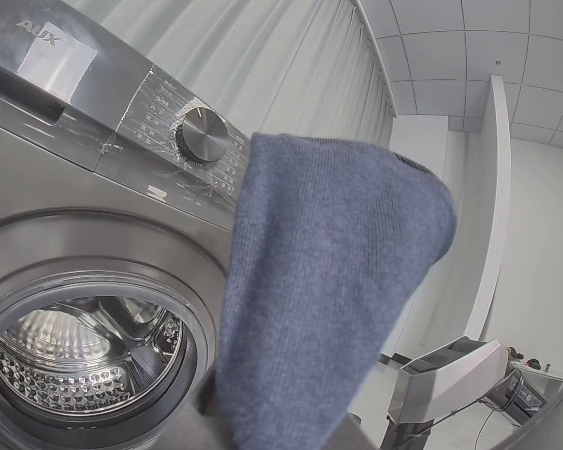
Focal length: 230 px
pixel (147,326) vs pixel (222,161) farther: pixel (147,326)
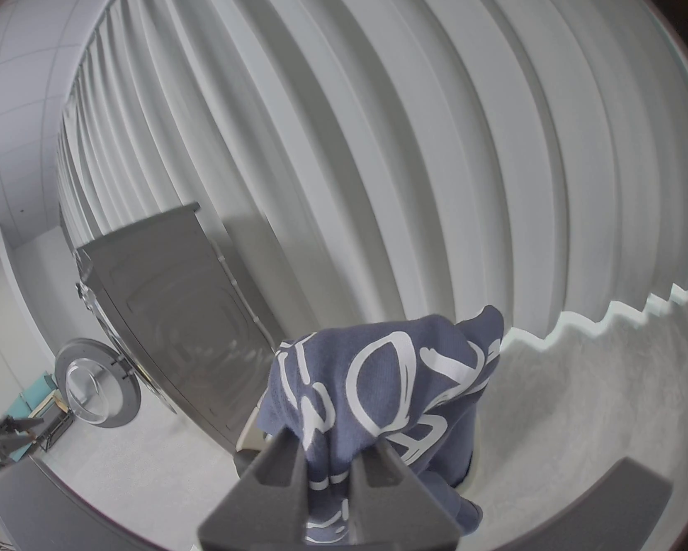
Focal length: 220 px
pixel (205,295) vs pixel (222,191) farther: pixel (222,191)
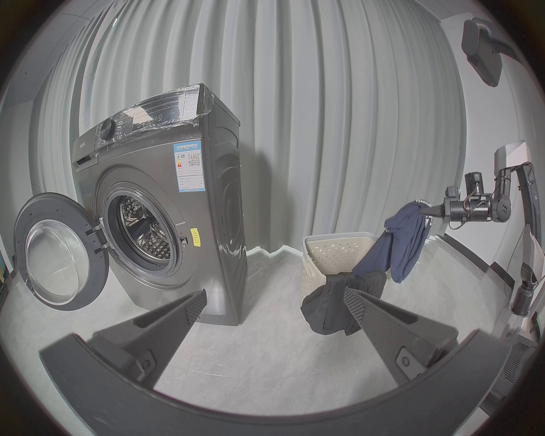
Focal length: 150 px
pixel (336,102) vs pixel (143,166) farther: pixel (336,102)
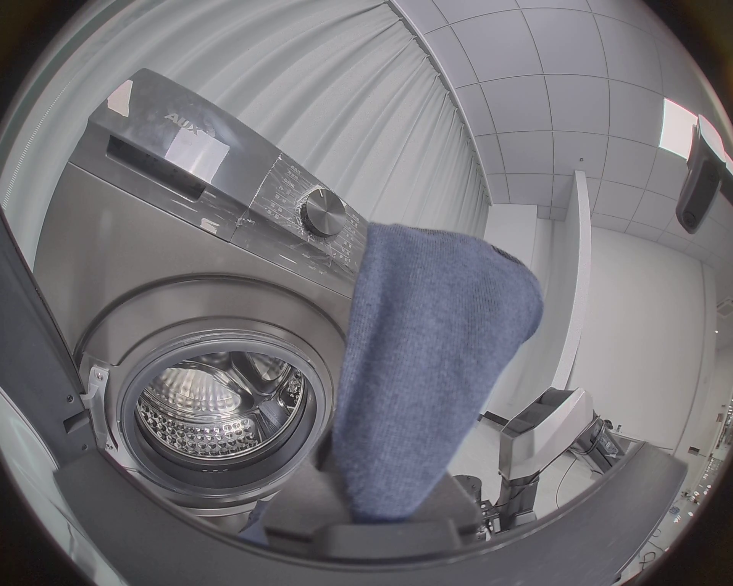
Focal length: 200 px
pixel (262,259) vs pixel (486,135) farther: pixel (486,135)
